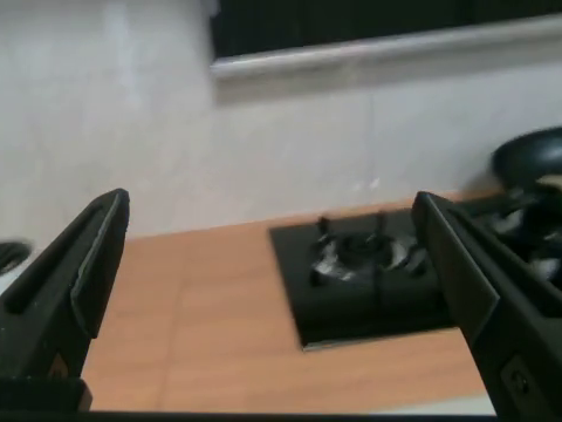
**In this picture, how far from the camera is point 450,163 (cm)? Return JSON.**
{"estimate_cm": 104.7}

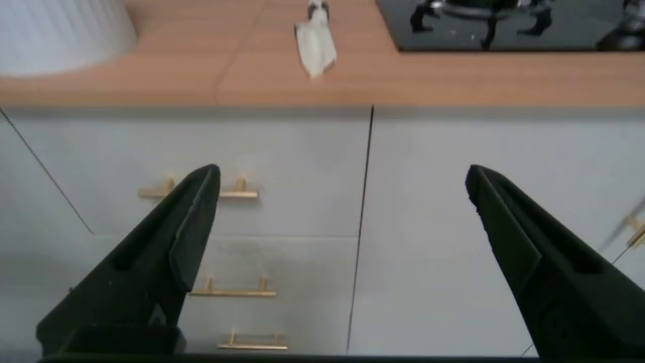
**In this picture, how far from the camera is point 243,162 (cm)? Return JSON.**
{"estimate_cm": 40.3}

